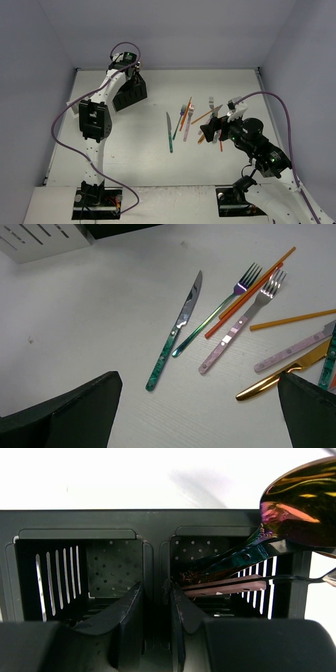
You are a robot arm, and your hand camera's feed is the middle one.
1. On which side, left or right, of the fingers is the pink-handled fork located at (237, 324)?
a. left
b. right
b
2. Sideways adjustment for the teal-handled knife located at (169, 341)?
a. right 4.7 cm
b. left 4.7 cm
b
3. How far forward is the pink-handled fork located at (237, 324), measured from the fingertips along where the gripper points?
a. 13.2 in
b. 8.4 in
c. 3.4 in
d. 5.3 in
b
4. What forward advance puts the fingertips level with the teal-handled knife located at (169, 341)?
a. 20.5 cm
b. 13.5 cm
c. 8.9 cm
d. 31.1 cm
a
